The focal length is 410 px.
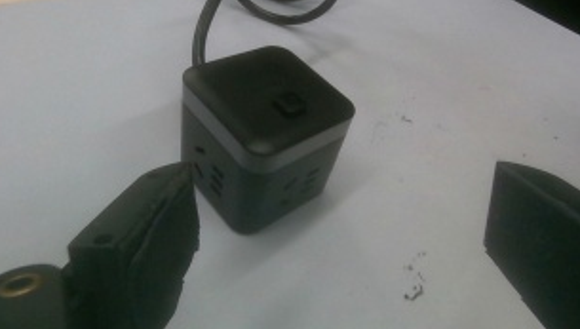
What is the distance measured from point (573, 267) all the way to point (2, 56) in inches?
11.39

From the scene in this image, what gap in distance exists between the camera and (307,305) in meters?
0.18

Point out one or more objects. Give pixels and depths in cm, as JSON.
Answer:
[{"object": "cube", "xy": [267, 137], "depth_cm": 15.9}]

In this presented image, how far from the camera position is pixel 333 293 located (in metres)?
0.18

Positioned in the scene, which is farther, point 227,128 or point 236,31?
point 236,31

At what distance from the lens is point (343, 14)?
0.37 meters

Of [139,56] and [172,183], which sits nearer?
[172,183]

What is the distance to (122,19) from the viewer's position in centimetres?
29.1

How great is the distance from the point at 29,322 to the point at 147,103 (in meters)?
0.20

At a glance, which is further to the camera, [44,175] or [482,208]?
[482,208]

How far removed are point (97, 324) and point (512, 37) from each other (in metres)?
0.46

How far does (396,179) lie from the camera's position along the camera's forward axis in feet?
0.79

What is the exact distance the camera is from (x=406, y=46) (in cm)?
35.4

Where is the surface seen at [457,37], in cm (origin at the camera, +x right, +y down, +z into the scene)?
(16.0, -12.2, 38.8)

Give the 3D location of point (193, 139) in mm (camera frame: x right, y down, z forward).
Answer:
(-43, -11, 187)

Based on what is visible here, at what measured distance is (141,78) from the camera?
25.5 cm

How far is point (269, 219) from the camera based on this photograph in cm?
19.6

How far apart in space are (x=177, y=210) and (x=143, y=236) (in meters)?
0.01
